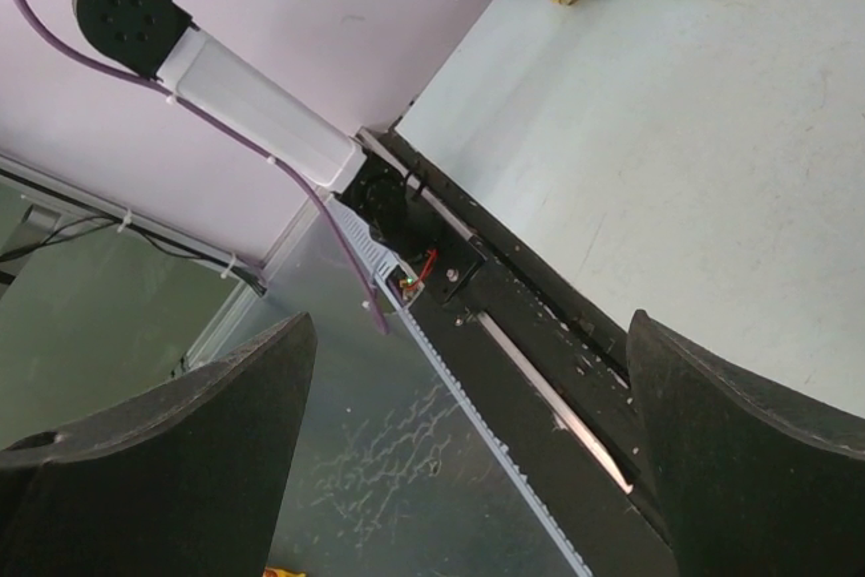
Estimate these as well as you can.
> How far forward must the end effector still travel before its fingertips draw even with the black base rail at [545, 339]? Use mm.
Estimated 195 mm.
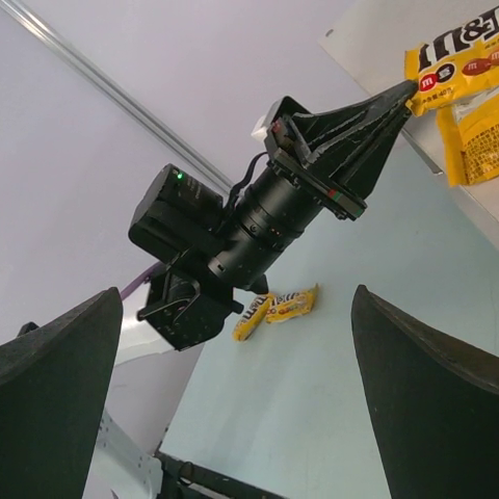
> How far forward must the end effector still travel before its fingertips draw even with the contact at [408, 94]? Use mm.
Estimated 175 mm.
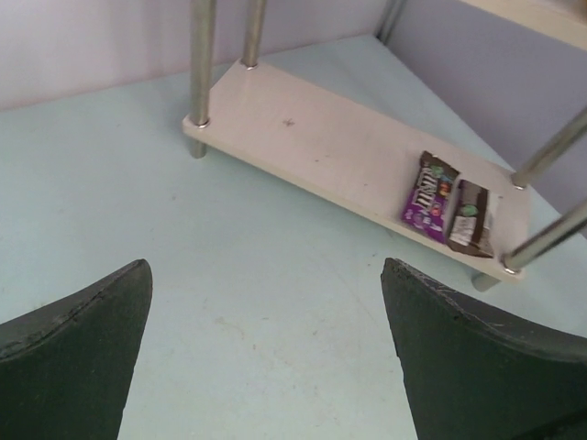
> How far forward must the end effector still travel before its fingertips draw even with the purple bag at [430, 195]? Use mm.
Estimated 282 mm.
